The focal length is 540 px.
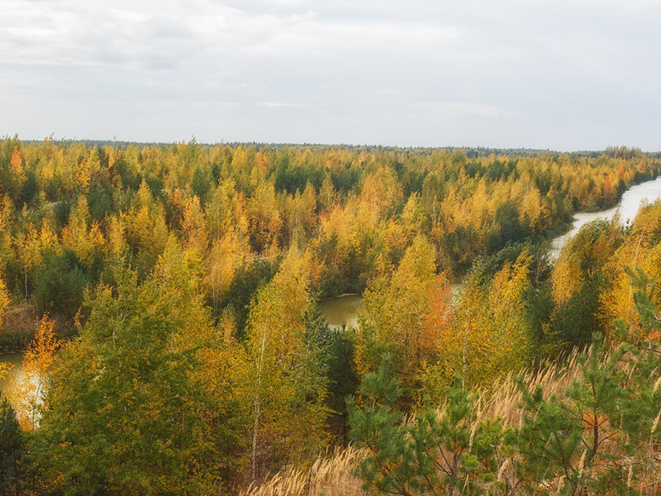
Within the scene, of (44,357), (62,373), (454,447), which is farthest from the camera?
(44,357)

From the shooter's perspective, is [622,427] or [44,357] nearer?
[622,427]

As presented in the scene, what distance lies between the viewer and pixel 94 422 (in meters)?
12.6

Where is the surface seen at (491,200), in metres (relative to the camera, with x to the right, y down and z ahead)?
(18.83, -5.52, 61.74)

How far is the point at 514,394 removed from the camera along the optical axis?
23.0 ft

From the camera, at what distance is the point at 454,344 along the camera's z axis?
17915mm

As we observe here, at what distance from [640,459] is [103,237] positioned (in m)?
46.9

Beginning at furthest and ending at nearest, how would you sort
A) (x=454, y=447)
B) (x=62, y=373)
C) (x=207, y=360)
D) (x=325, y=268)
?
(x=325, y=268) > (x=207, y=360) > (x=62, y=373) > (x=454, y=447)

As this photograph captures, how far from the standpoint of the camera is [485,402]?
710 cm

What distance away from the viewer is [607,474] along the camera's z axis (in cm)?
419

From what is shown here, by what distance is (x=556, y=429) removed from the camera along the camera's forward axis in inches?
171

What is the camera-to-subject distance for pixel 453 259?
176 ft

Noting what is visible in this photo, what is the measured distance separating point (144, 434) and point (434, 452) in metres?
10.4

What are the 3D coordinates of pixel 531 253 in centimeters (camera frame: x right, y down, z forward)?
(1362, 35, 3568)

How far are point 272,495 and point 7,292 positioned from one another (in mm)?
39188

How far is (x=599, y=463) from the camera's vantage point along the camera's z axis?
4572 mm

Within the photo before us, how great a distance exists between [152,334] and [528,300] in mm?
19871

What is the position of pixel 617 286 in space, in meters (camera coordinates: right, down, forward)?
(12.16, 1.63, 22.06)

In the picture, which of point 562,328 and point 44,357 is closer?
point 562,328

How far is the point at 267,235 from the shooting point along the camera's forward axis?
59.9 m

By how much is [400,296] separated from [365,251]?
22.7 m

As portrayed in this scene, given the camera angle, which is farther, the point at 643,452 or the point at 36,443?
the point at 36,443

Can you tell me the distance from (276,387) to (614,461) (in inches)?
540
